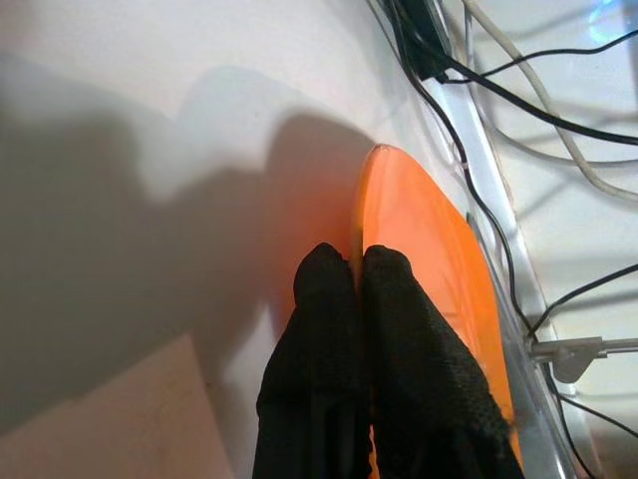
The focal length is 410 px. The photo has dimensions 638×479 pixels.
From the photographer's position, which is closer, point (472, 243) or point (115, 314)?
point (115, 314)

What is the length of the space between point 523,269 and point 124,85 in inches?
21.45

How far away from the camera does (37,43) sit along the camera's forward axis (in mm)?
81

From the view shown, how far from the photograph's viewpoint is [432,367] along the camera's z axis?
2.44 inches

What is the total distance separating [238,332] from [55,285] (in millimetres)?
44

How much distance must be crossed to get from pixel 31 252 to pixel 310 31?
0.173 m

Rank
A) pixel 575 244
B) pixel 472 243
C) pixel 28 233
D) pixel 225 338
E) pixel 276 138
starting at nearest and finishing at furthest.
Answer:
pixel 28 233, pixel 225 338, pixel 276 138, pixel 472 243, pixel 575 244

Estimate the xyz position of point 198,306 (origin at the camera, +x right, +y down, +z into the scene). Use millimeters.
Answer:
(-30, 15, 98)

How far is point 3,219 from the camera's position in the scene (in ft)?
0.230

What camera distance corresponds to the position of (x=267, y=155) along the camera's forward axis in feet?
0.464

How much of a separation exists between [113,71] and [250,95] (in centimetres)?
5.4

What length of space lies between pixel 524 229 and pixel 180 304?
51.5cm

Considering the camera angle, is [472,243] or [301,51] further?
[472,243]

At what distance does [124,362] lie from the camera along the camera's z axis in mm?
81

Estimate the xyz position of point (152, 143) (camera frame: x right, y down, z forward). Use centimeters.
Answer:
(-4.2, -2.5, 10.0)

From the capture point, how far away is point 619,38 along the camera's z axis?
14.82 inches

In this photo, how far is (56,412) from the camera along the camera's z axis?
70 mm

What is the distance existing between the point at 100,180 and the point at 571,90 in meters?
0.467

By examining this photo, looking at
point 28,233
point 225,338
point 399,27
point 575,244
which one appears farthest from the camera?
point 575,244

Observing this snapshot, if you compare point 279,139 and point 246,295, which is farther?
point 279,139

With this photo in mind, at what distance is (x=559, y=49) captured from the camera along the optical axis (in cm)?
39.1

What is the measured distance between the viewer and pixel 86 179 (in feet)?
0.276

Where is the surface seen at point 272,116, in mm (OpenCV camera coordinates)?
(-18, -48, 150)
